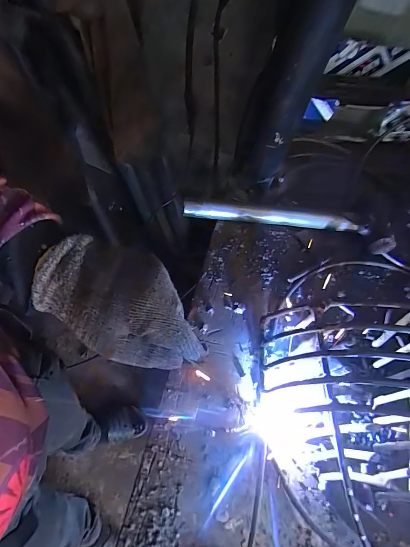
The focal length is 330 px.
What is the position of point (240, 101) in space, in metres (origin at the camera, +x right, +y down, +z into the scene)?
(0.100, -0.487, 0.923)

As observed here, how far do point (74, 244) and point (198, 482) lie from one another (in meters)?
0.223

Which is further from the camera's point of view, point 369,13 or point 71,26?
point 71,26

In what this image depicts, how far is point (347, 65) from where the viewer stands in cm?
48.8

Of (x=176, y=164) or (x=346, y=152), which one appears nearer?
(x=346, y=152)

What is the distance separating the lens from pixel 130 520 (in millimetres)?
252

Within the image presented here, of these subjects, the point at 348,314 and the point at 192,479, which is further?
the point at 348,314

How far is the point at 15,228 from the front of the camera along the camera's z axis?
26.4 cm

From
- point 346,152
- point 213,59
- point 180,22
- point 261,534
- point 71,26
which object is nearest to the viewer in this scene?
point 261,534

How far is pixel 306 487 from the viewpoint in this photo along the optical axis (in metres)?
0.278

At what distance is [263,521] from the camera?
26.2cm

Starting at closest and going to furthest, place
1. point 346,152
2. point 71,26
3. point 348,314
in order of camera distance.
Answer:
point 348,314
point 346,152
point 71,26

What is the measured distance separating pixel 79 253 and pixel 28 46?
80.8 centimetres

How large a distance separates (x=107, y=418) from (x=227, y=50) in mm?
1108

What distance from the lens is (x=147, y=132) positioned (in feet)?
2.988

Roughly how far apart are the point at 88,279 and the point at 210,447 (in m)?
0.176

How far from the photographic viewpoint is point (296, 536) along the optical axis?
26.0 cm

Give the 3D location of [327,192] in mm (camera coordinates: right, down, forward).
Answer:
(160, -106, 425)

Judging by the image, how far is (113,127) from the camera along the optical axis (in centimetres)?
83.5

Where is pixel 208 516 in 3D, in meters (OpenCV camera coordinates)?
(0.003, 0.192, 0.258)

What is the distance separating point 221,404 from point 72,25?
2.383 ft

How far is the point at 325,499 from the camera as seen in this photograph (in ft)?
0.901

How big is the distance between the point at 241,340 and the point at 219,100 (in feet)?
2.788
